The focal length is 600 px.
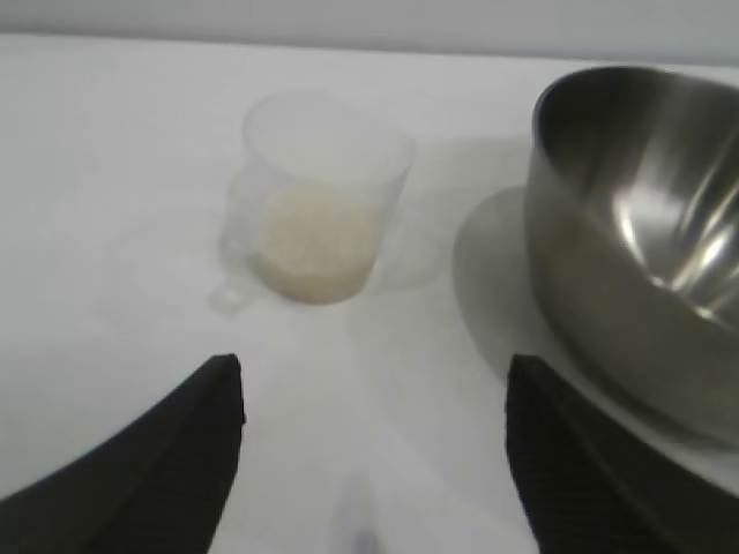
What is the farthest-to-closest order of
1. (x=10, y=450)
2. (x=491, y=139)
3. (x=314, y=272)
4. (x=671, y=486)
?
(x=491, y=139) > (x=314, y=272) > (x=10, y=450) > (x=671, y=486)

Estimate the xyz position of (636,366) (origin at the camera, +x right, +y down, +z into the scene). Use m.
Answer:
(0.099, 0.040, 0.228)

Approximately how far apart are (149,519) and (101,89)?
0.348 metres

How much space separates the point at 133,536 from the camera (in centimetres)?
7.0

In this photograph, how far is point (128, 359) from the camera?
9.18 inches

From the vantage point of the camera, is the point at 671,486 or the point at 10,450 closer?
the point at 671,486

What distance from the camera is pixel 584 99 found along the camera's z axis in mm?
303

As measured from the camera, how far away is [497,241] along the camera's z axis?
33.4 centimetres

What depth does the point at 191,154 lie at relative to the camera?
336 mm

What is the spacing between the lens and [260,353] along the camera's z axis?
24.8cm

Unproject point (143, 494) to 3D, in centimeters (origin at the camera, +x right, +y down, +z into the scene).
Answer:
(-2.9, 2.9, 7.4)

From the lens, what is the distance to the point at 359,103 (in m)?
0.416

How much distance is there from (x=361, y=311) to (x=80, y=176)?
0.160m

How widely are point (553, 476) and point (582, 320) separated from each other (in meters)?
0.159

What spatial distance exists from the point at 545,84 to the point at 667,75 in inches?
7.50

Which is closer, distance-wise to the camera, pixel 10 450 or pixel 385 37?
pixel 10 450

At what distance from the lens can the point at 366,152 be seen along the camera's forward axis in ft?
1.225

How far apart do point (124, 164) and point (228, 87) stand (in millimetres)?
107

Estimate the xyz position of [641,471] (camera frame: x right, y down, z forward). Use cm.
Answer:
(3.5, 2.8, 8.0)

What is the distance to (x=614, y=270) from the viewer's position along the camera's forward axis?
21.0cm

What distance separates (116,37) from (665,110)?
0.361 m

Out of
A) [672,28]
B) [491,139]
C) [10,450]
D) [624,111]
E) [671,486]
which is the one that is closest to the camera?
[671,486]
